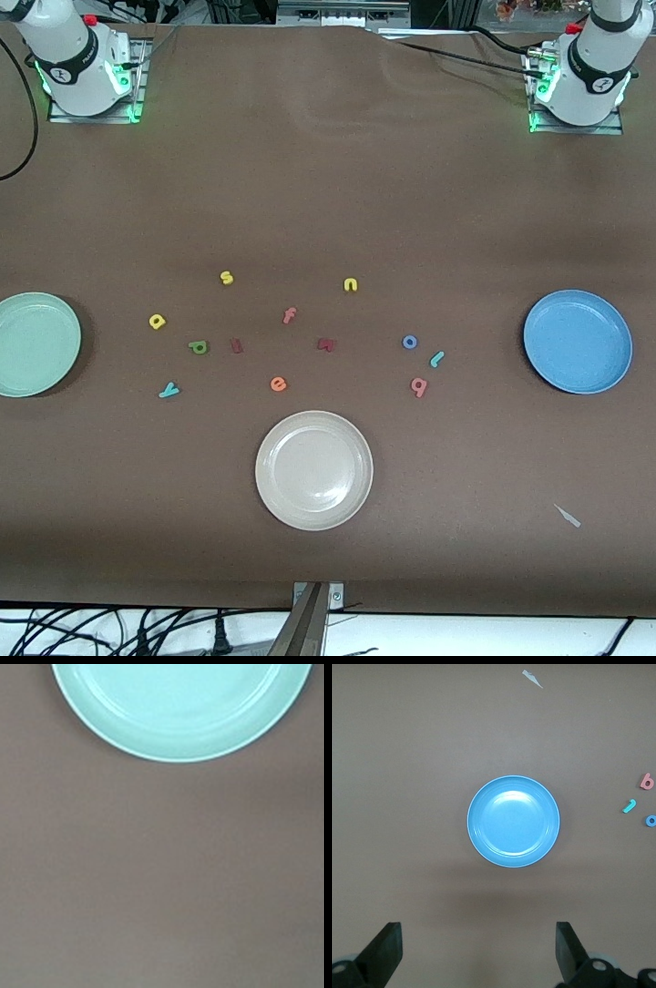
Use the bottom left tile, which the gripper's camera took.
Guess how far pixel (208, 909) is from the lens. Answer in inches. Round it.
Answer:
approximately 24 in
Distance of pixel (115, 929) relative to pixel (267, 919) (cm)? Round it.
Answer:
approximately 14 cm
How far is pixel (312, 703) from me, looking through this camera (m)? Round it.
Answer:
approximately 0.52 m
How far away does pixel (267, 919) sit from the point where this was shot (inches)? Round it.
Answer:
approximately 24 in
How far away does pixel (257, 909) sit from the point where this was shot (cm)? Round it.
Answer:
approximately 60 cm
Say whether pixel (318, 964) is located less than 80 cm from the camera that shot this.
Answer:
yes
